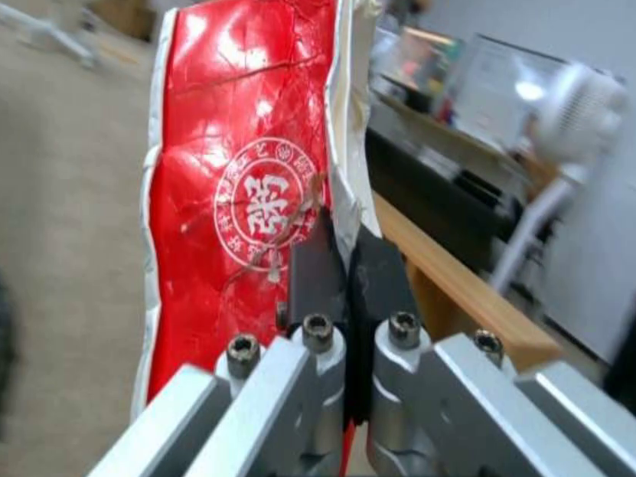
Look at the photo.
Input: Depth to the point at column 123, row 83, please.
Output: About 2.79 m
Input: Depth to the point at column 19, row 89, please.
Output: About 1.72 m
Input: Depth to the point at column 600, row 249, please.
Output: About 3.10 m
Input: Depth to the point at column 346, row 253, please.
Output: About 0.12 m
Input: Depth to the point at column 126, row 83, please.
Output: About 2.78 m
